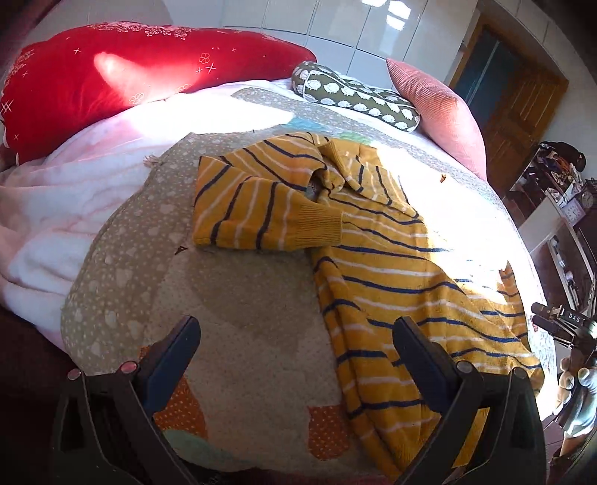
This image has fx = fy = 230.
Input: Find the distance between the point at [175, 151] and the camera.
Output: It's roughly 28.2 cm from the lens.
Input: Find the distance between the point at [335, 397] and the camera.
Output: It's roughly 14.9 cm from the lens.
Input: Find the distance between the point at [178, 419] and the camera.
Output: It's roughly 11.6 cm from the lens.
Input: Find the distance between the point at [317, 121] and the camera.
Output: It's roughly 44.6 cm from the lens.
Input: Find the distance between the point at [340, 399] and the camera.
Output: It's roughly 14.9 cm from the lens.
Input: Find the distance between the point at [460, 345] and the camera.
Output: It's roughly 18.9 cm from the lens.
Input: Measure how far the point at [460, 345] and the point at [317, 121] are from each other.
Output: Roughly 48.4 cm in a straight line.
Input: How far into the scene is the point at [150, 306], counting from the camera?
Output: Close to 15.0 cm.
